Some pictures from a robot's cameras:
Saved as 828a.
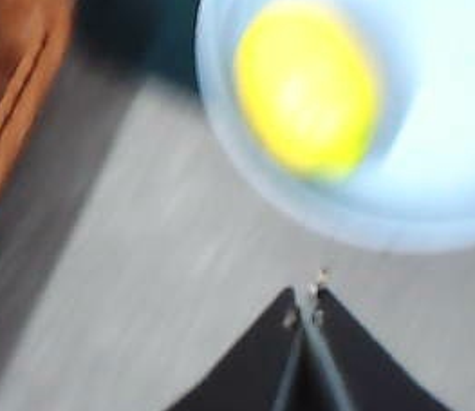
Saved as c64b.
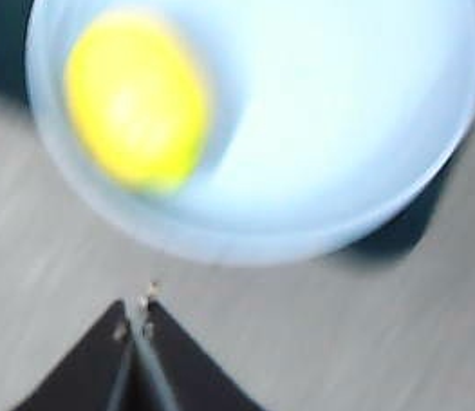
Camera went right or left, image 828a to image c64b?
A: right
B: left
A
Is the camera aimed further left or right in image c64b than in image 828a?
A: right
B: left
A
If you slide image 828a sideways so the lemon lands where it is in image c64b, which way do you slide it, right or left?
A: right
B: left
B
